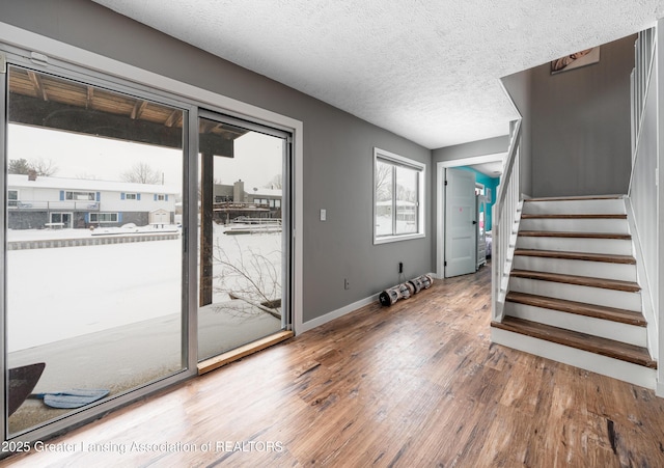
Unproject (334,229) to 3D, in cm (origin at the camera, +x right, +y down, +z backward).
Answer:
(3, -5, -311)

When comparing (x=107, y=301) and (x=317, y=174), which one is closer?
(x=107, y=301)

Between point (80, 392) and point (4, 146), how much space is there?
1.39m

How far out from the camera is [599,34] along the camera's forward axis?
1.89 metres

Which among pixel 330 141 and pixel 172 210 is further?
pixel 330 141

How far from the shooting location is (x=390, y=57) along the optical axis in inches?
84.5

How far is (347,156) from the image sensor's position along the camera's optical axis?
326cm

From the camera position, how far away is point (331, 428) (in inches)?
58.4

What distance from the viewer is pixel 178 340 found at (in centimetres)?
198

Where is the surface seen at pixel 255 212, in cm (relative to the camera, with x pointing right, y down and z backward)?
(-68, -19, -242)

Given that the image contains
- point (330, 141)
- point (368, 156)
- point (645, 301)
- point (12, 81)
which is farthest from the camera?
point (368, 156)

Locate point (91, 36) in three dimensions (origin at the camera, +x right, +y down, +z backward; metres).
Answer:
(-1.38, -1.13, -1.56)

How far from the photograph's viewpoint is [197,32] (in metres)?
1.83

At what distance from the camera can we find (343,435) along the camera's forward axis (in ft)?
4.69

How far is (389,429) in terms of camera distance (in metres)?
1.47

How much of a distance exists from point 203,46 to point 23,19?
91cm

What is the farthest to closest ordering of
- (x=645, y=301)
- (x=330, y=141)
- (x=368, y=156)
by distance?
(x=368, y=156)
(x=330, y=141)
(x=645, y=301)

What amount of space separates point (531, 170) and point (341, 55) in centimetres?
368

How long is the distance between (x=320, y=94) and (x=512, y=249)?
256cm

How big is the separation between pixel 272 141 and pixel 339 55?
92 centimetres

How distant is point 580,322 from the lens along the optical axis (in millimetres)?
2227

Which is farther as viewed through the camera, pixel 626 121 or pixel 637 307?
pixel 626 121

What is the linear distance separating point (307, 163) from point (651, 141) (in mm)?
2655
